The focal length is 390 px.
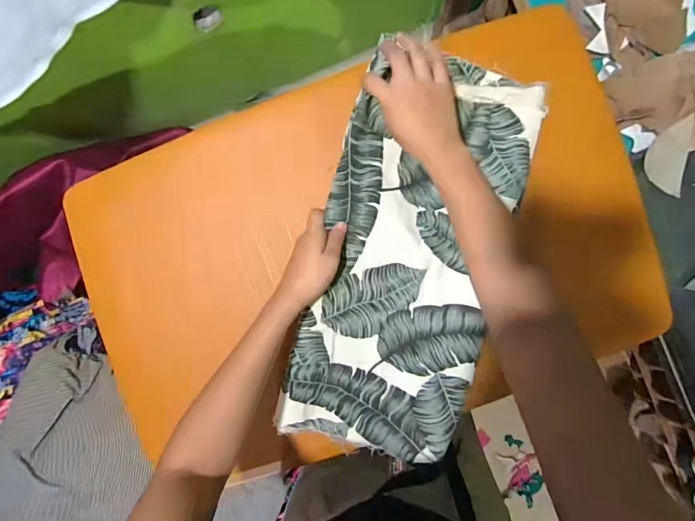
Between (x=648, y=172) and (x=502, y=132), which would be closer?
(x=502, y=132)

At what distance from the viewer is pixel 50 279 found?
3.208ft

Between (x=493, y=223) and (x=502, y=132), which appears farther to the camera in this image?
(x=502, y=132)

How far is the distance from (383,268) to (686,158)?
49.4 cm

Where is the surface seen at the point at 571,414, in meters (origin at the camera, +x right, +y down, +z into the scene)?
(0.163, 0.112, 0.282)

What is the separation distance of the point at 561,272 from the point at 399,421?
347mm

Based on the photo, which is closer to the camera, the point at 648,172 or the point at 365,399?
the point at 365,399

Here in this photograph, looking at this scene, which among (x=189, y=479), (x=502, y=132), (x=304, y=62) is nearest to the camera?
(x=189, y=479)

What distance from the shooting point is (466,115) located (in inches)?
19.92

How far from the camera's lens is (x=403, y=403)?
0.510m

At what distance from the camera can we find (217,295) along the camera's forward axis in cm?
64.1

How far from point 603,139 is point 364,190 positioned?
1.138 ft

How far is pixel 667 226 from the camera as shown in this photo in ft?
1.983

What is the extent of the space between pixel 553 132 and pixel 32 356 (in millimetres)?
956

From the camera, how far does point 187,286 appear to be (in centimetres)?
61.2

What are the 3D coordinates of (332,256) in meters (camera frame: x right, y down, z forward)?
(-0.016, -0.005, 0.434)

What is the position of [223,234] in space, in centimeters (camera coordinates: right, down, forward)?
(-20.0, -4.1, 63.4)

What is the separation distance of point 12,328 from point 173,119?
638mm

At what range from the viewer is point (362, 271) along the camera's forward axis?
1.569ft

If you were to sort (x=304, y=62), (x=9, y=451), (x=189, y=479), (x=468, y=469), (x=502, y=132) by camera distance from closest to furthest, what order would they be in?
1. (x=189, y=479)
2. (x=502, y=132)
3. (x=468, y=469)
4. (x=9, y=451)
5. (x=304, y=62)

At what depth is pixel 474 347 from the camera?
48.8 cm

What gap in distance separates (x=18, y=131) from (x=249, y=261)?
77.6 cm

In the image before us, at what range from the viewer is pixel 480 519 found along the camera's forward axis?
0.534 meters
